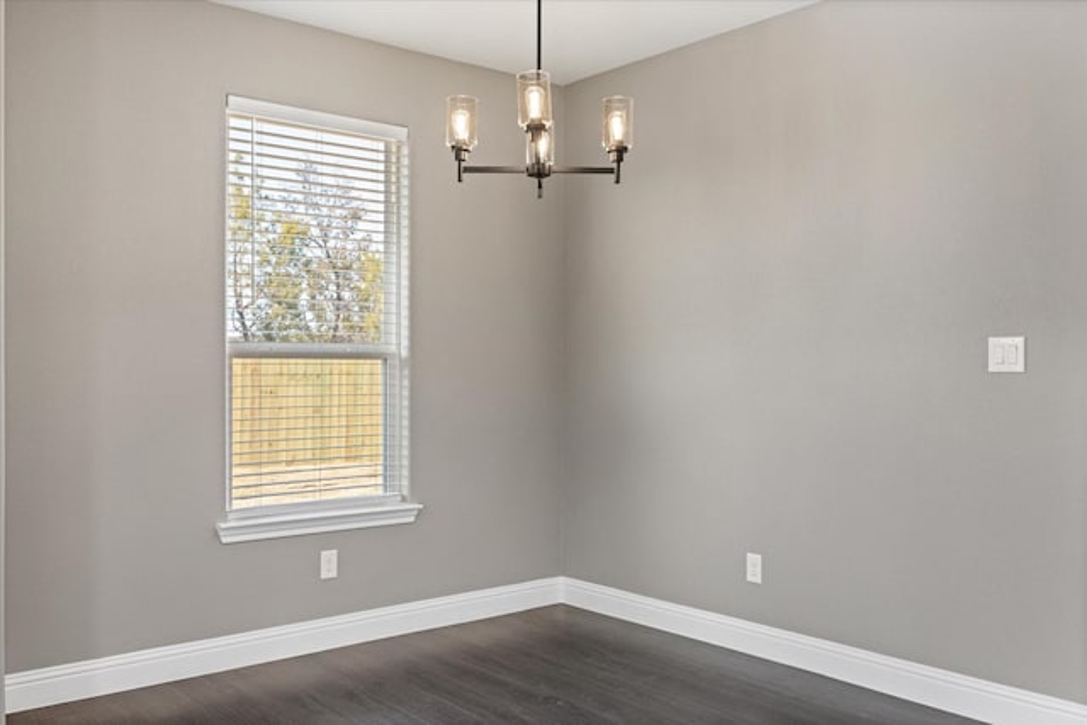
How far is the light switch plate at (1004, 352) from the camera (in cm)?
321.4
